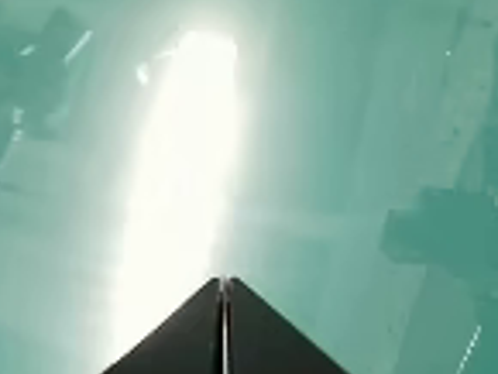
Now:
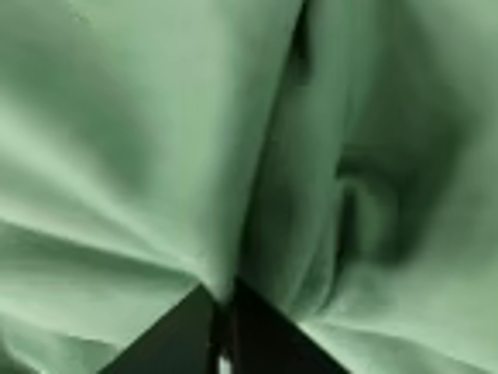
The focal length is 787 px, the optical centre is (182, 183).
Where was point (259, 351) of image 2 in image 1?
on the gripper
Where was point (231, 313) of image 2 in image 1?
on the gripper
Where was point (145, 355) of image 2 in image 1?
on the gripper
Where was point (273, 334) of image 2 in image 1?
on the gripper
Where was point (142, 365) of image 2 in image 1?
on the gripper
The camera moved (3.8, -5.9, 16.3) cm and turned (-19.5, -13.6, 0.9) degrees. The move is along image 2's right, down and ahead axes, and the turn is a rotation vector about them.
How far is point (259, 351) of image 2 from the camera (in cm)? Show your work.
Match in image 1: it moves with the camera, so can't triangulate
Depth ≈ 12.9 cm
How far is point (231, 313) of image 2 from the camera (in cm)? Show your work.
Match in image 1: it moves with the camera, so can't triangulate
Depth ≈ 14.4 cm
